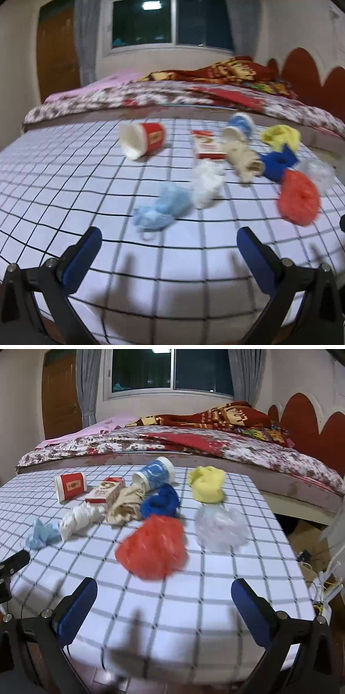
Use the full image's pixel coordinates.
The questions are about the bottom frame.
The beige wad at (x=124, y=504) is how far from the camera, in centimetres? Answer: Its depth is about 26.4 centimetres.
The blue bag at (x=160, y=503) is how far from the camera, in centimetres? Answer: Its depth is about 24.9 centimetres.
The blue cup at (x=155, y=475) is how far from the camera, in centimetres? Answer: Its depth is about 34.9 centimetres.
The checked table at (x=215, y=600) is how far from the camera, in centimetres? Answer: Its depth is about 16.6 centimetres.
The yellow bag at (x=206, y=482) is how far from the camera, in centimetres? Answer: Its depth is about 31.9 centimetres.
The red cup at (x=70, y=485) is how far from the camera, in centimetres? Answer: Its depth is about 32.8 centimetres.
